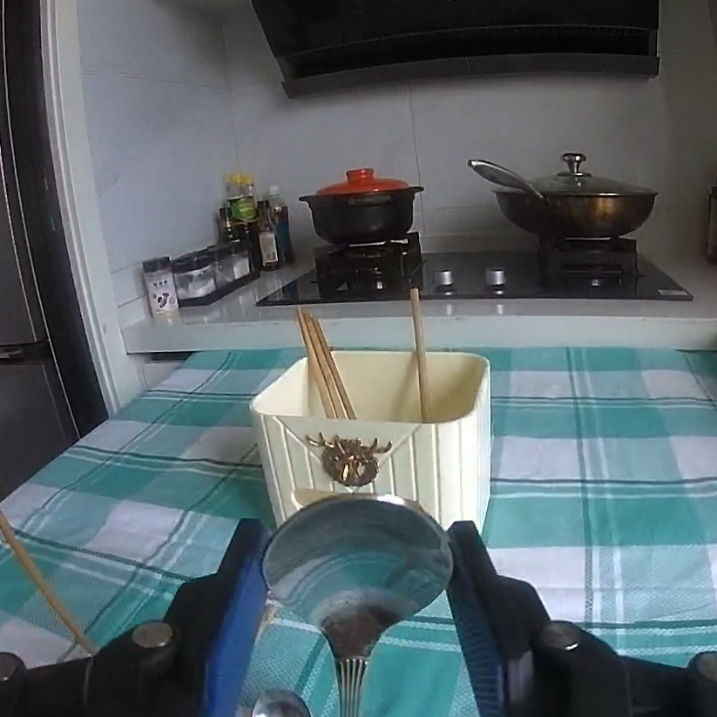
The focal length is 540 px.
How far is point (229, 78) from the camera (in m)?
1.245
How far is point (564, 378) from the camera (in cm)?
64.8
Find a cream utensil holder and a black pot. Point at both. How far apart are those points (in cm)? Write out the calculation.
Cream utensil holder: at (433, 465), depth: about 33.4 cm
Black pot: at (346, 218), depth: about 98.8 cm
Gap in the image plane: about 38.1 cm
Depth gap = 98.8 - 33.4 = 65.4 cm
Straight-line distance = sqrt(gap in the image plane^2 + depth gap^2) = sqrt(38.1^2 + 65.4^2) = 75.7 cm
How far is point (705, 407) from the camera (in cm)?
52.9
